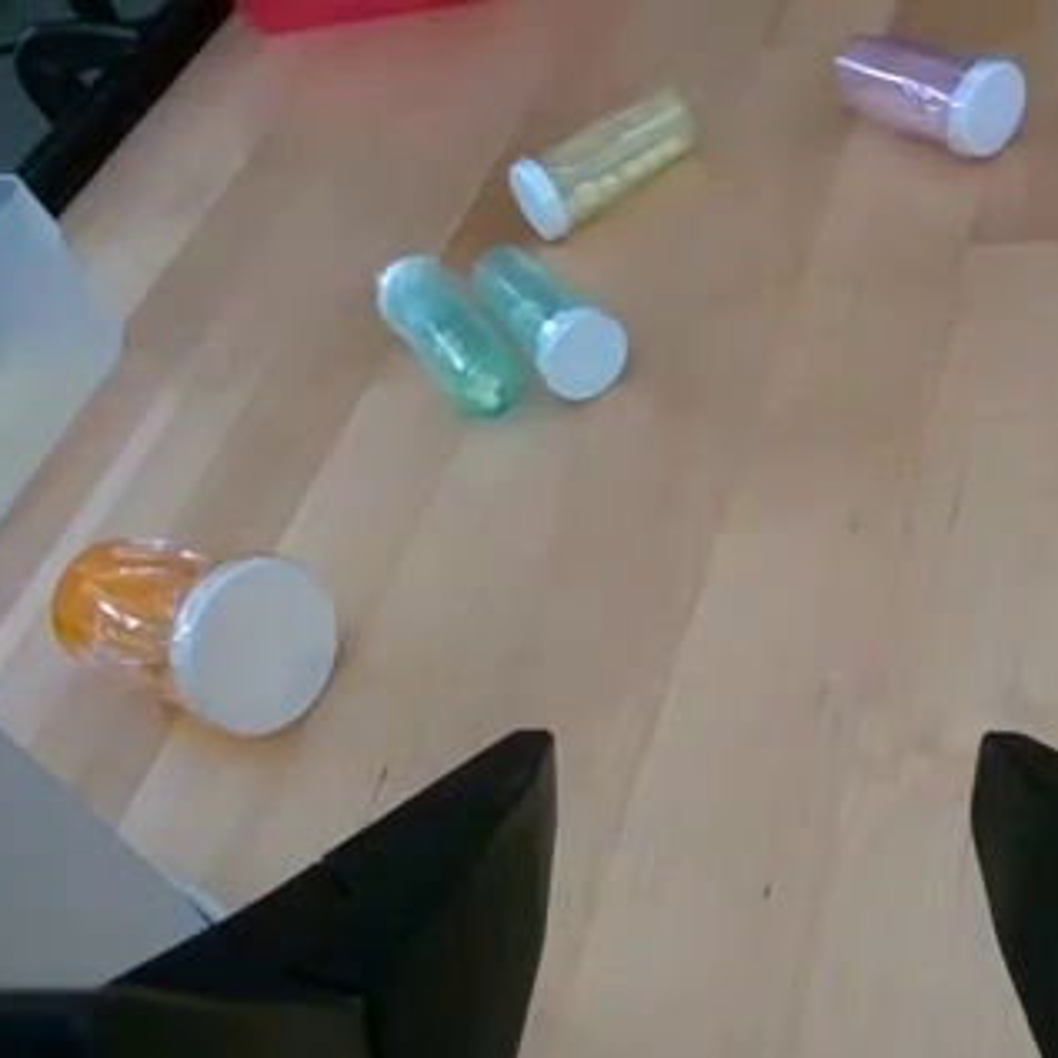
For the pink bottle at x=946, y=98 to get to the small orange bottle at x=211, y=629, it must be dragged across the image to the left.
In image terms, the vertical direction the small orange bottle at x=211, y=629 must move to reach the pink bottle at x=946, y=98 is up.
